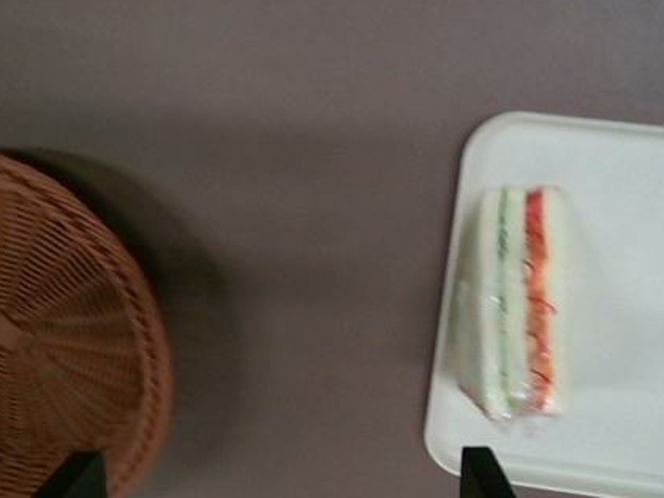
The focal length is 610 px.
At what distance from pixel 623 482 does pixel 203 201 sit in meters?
0.369

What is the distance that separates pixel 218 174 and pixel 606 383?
309 mm

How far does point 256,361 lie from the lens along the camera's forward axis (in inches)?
18.40

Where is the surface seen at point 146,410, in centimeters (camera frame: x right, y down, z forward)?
(-12.7, 11.1, 42.6)

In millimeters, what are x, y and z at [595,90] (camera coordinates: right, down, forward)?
(164, -98, 373)

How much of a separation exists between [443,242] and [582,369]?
134mm

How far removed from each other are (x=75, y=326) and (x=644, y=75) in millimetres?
430

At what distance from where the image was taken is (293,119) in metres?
0.411

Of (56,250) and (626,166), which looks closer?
(626,166)

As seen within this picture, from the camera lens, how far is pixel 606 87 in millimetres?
371

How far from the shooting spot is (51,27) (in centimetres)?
42.1

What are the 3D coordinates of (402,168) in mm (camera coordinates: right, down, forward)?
(47, -54, 408)

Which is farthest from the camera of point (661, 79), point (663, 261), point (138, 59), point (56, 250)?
point (56, 250)

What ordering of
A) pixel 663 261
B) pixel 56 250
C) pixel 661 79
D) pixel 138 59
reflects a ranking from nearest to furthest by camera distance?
pixel 661 79 → pixel 663 261 → pixel 138 59 → pixel 56 250

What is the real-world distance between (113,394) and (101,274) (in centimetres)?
9.9

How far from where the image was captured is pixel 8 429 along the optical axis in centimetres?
50.8

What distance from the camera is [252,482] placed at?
0.500 metres

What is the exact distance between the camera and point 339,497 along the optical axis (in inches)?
19.30

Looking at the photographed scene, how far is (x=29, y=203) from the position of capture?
0.444m

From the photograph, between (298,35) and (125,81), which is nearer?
(298,35)

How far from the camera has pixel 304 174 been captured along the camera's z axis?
0.421 meters

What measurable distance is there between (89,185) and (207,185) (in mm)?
89

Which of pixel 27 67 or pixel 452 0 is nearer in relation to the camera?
pixel 452 0
